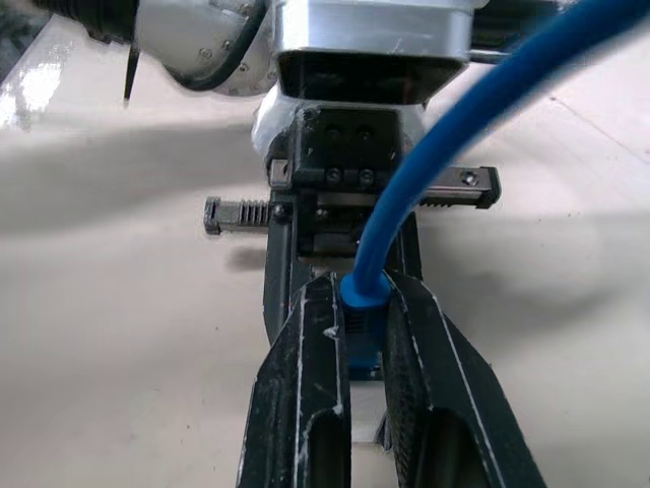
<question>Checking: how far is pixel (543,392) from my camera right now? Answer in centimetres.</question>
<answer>Close to 12.3 cm.</answer>
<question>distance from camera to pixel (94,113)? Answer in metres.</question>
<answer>Its depth is about 0.240 m.</answer>
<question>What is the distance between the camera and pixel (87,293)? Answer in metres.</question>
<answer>0.149 m from the camera.</answer>
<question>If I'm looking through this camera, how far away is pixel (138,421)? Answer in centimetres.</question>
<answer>Roughly 11.7 cm.</answer>
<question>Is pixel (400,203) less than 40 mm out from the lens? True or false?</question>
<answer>False</answer>
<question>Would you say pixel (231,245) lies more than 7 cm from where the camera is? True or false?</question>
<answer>True</answer>
